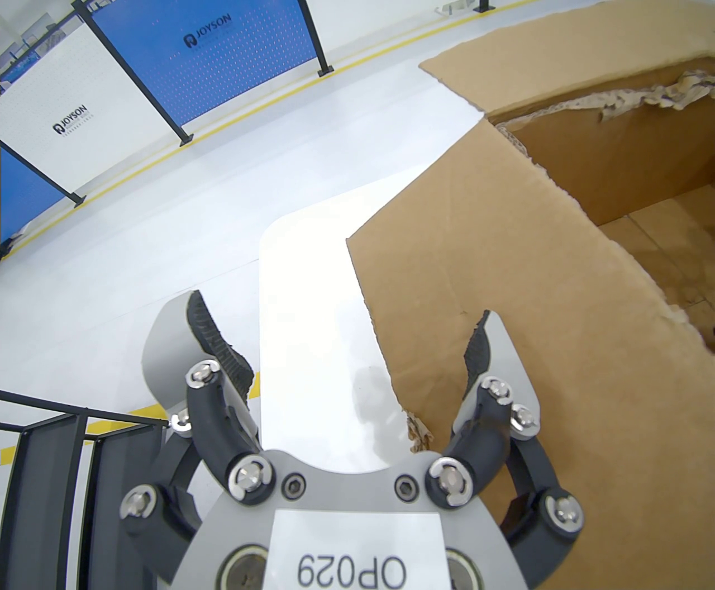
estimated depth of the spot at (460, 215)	5.9 inches.
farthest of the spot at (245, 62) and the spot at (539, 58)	The spot at (245, 62).
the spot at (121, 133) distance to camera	88.0 inches.
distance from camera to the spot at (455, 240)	5.9 inches.
